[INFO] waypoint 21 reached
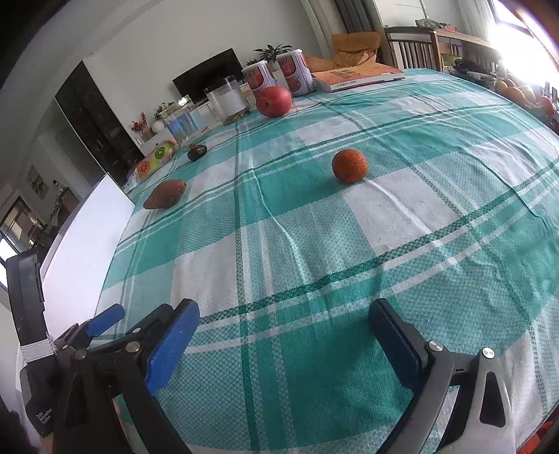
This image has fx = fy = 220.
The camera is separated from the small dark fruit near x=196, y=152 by 366 mm.
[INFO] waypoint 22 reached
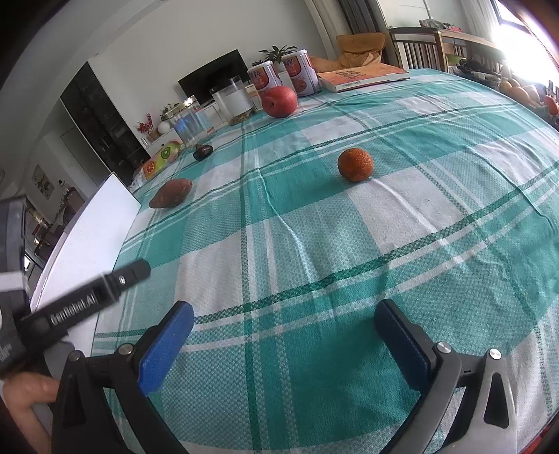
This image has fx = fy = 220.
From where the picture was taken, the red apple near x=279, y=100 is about 333 mm away.
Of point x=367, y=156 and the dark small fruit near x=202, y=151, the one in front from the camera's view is point x=367, y=156.
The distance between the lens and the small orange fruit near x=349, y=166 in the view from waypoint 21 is 168 mm.
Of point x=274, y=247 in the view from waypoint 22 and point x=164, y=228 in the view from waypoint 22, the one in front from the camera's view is point x=274, y=247 in the view from waypoint 22.
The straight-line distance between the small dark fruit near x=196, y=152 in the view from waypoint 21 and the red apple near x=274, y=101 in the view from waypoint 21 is 175 mm.
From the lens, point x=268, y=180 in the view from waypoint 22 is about 230 mm away.
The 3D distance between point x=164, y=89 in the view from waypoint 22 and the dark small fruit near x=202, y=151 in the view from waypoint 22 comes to 2833 mm.
